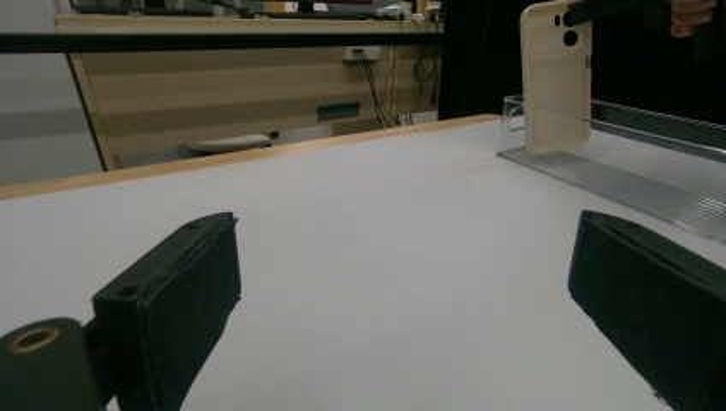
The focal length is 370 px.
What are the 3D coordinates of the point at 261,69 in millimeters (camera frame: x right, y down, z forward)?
(-389, -517, 1404)

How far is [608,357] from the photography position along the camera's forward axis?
19.9 cm

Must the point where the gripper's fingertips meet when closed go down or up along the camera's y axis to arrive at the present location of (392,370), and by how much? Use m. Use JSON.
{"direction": "down", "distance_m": 0.077}

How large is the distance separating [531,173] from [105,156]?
137.0 centimetres

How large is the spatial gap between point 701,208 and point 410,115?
159.6 cm

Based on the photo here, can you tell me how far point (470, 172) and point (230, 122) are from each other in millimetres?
1234

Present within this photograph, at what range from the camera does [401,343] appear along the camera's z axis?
20.6 cm

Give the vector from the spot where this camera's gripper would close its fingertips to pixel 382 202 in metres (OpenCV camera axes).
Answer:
(0.009, -0.010, 0.245)

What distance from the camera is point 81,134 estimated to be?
1.194 metres

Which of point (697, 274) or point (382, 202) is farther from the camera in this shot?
point (382, 202)

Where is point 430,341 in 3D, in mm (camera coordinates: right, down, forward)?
(37, 76, 207)

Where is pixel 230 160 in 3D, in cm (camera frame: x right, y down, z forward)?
(-18.0, -6.2, 50.2)

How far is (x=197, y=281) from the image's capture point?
73 mm

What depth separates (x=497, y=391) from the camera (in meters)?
0.180

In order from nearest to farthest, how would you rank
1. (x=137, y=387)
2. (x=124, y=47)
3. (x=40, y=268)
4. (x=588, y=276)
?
(x=137, y=387) < (x=588, y=276) < (x=40, y=268) < (x=124, y=47)

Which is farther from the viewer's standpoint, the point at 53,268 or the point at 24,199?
the point at 24,199

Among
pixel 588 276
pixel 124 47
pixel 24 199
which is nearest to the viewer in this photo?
pixel 588 276

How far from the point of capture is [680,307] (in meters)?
0.066

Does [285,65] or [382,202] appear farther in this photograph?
[285,65]

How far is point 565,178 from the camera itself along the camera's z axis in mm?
415

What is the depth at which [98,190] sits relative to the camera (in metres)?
0.363

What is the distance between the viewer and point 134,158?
1375mm

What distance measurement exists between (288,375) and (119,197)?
274 millimetres

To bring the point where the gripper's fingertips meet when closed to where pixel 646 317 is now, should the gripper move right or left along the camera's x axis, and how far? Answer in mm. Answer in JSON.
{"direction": "right", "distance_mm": 47}

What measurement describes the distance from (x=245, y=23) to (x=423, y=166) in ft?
3.840

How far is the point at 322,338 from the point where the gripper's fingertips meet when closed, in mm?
120

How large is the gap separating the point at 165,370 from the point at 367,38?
129.2 cm
